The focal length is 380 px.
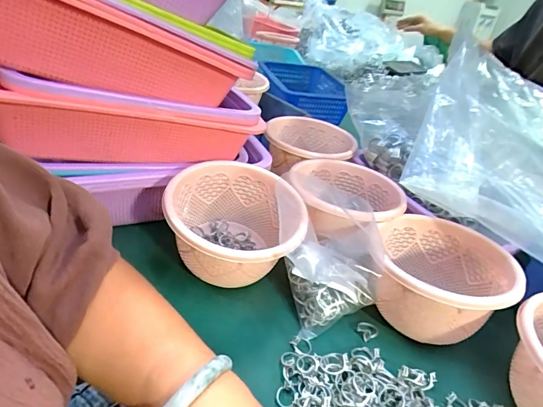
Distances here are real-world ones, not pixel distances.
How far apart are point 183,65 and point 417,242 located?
13.21 inches

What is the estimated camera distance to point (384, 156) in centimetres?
53.2

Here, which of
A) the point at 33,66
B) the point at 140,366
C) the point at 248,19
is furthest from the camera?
the point at 248,19

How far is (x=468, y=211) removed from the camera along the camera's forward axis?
1.337ft

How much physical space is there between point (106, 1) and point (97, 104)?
9.0cm

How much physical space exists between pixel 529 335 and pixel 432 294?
0.086 metres

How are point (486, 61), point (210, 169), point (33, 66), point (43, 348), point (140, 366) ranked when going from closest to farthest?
1. point (43, 348)
2. point (140, 366)
3. point (33, 66)
4. point (210, 169)
5. point (486, 61)

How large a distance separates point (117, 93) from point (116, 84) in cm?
1.6

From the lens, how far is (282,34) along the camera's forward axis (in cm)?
130.8

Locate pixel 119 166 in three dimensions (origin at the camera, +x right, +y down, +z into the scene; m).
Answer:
(-0.165, -0.040, 0.412)

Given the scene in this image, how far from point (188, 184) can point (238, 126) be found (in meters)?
0.086

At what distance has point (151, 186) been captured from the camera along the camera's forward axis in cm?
41.9

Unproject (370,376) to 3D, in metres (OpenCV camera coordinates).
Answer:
(0.089, 0.157, 0.341)

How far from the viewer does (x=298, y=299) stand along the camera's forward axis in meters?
0.400

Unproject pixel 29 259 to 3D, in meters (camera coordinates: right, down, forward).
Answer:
(-0.142, 0.033, 0.222)

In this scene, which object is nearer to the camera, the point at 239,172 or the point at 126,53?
the point at 126,53

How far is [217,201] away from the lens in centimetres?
46.9

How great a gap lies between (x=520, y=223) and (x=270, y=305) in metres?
0.275

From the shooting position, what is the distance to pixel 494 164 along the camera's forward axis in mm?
457

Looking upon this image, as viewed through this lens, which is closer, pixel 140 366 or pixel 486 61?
pixel 140 366

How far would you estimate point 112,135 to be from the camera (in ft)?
1.283

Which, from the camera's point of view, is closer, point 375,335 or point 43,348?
point 43,348

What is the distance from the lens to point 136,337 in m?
0.244
